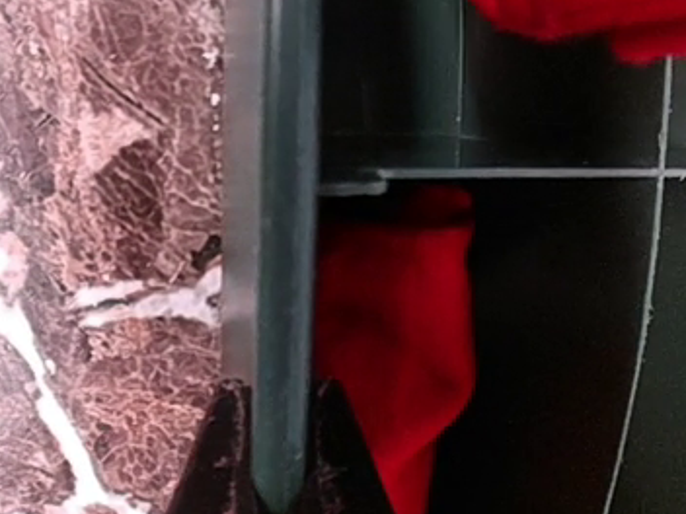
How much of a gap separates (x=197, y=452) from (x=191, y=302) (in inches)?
3.25

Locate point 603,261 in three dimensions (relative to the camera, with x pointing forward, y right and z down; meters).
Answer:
(0.106, 0.043, 0.002)

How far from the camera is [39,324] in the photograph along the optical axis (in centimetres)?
13.4

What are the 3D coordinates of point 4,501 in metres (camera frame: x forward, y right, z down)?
(0.141, -0.080, 0.062)

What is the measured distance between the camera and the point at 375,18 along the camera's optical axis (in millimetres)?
137

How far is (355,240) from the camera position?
0.114 meters

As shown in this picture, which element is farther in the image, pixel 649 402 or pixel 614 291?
pixel 649 402

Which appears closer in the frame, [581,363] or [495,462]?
[581,363]

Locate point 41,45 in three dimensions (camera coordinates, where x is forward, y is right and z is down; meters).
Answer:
(0.120, -0.061, -0.042)

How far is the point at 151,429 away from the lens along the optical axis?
148 millimetres

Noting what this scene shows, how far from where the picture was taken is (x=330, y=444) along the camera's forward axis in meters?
0.066

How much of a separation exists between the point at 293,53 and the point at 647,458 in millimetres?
162

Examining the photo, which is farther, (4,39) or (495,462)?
(495,462)

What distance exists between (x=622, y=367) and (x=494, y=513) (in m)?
0.055

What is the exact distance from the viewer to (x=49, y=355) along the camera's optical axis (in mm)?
136

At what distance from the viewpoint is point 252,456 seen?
0.211 ft

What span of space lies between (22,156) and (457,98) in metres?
0.095

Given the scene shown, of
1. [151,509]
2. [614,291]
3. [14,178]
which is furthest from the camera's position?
[151,509]

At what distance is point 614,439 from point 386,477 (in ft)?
0.130

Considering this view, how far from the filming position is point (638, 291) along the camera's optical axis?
9.8cm

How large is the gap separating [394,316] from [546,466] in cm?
4.4

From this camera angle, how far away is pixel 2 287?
129mm

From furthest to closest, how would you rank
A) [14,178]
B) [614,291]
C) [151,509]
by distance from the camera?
[151,509] > [14,178] > [614,291]
